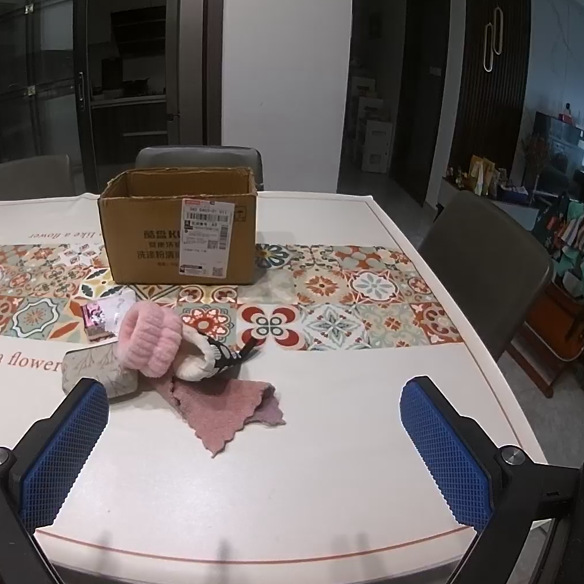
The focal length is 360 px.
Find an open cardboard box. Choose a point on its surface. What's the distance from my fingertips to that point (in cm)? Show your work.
Where the fingertips would meet: at (256, 373), depth ≈ 12.9 cm
Open cardboard box: at (179, 235), depth ≈ 51.7 cm
Ahead = object depth − fingertip depth = 51.7 − 12.9 = 38.8 cm
Right of the fingertips ≈ -11.1 cm
Down from the fingertips ≈ -9.5 cm
Distance = √(ahead² + right² + down²) = √(38.8² + (-11.1)² + (-9.5)²) = 41.5 cm
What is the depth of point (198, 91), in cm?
161.8
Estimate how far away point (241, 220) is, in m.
0.51
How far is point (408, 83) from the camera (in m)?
3.02
